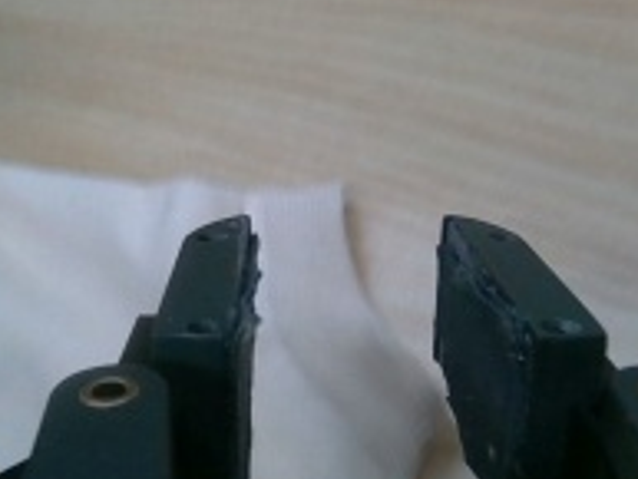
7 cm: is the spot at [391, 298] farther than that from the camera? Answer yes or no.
Yes.
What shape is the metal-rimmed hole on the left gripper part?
The metal-rimmed hole is round.
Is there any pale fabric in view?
Yes, there is a piece of pale fabric in view.
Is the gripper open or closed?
It is open.
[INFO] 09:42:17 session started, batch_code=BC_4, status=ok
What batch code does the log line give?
The log line gives the batch code as BC_4.
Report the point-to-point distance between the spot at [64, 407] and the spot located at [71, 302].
About 11.2 cm.
